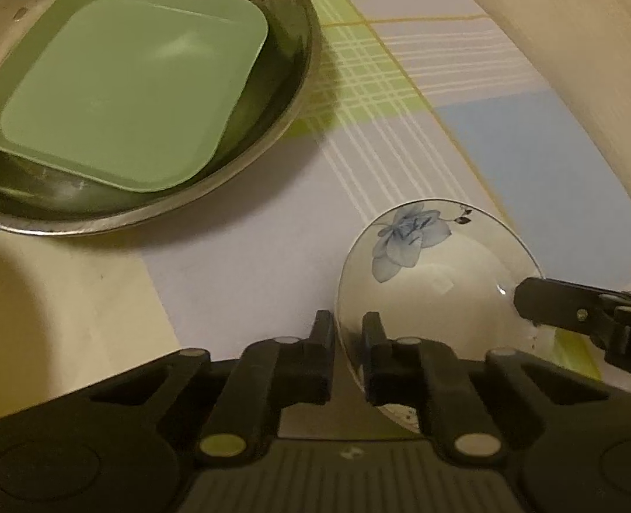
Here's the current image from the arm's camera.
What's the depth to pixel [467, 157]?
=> Roughly 23.3 centimetres.
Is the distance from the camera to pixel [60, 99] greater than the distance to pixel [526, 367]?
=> Yes
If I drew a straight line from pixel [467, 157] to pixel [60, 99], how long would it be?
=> About 22.7 centimetres apart.
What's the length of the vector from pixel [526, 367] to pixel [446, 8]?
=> Best guess: 29.9 centimetres.
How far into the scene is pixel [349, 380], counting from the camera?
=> About 17.4 centimetres from the camera.
